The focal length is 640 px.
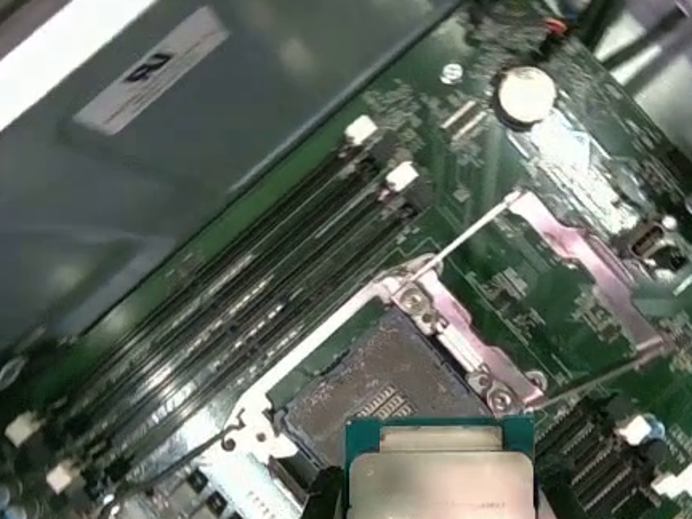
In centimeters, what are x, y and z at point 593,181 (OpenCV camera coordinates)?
(9.0, -2.8, 22.2)

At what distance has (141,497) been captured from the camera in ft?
0.76

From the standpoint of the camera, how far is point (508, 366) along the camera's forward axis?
216 millimetres

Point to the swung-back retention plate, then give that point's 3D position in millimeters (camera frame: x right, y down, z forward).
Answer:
(583, 257), at (86, -1, 222)

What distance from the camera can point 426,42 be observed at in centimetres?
22.6

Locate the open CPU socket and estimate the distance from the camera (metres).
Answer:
(374, 391), 0.223 metres

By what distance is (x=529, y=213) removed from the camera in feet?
0.73

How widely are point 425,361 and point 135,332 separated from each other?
0.10 m

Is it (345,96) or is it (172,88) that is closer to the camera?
(172,88)

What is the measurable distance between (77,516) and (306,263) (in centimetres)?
12.0

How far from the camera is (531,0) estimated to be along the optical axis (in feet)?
0.73

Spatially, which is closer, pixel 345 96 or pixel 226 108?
pixel 226 108

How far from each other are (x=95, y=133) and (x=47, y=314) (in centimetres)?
10.1

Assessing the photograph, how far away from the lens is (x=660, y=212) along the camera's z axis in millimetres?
221

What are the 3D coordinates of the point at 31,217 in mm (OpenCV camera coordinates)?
(-64, -9, 135)

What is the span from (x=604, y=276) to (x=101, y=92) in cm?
17.8

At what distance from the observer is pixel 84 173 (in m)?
0.13

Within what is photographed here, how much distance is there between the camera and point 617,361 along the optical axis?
22.2 centimetres

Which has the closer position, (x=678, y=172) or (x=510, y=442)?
(x=510, y=442)
